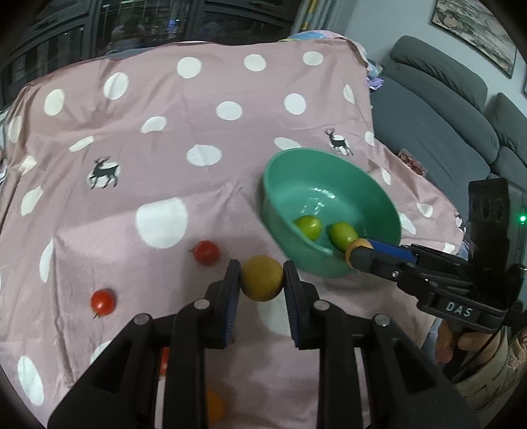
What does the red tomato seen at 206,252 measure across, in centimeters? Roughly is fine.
approx. 3 centimeters

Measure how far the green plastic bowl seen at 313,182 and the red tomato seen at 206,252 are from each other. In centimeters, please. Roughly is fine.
approx. 22 centimeters

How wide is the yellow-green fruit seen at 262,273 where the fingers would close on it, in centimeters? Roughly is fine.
approx. 2 centimeters

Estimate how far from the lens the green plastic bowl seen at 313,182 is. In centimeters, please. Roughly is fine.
approx. 34 centimeters

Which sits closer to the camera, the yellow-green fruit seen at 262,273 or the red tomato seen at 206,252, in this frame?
the yellow-green fruit

